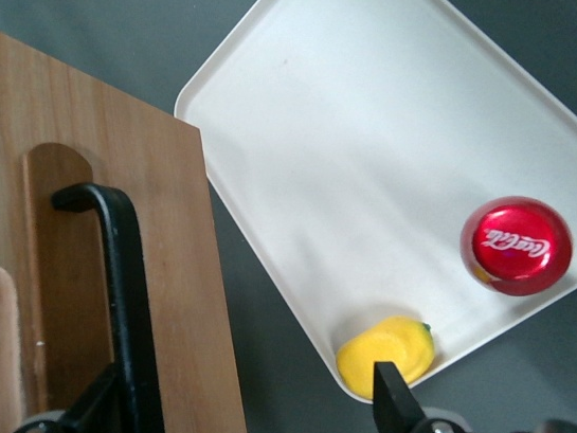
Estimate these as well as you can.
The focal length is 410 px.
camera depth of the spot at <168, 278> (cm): 19.4
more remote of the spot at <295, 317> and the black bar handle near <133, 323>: spot at <295, 317>
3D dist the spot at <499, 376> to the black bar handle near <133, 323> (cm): 29.0
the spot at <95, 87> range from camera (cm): 18.9
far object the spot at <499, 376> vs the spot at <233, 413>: spot at <499, 376>
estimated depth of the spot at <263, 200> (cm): 41.4
